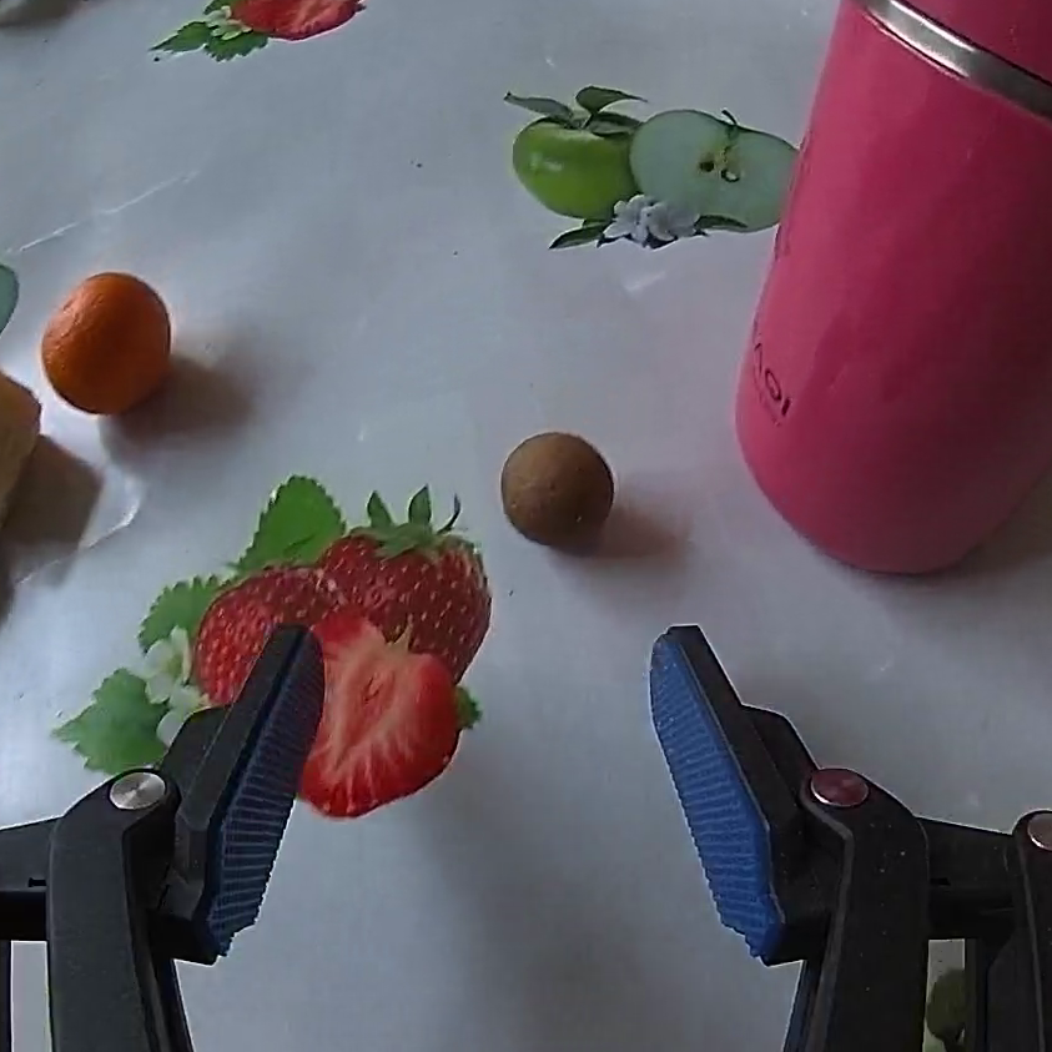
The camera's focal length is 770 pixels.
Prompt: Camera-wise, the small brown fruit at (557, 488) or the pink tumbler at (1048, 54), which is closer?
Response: pink tumbler

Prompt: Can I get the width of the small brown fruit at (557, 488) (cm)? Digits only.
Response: 2.1

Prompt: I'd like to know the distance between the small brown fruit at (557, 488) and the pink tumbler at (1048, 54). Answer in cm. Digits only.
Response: 10.9

